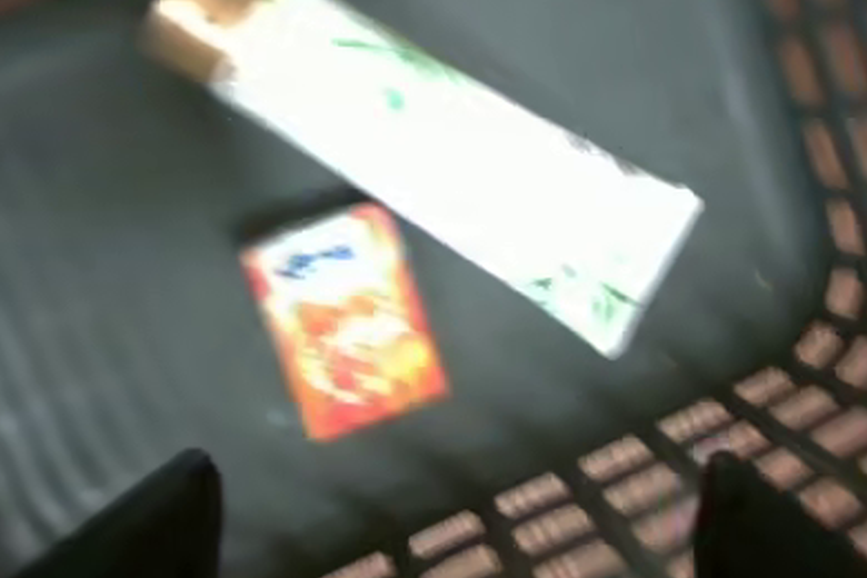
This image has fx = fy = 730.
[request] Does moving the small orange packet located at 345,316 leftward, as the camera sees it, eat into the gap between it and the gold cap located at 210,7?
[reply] yes
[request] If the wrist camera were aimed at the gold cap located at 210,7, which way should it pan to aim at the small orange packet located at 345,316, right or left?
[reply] right
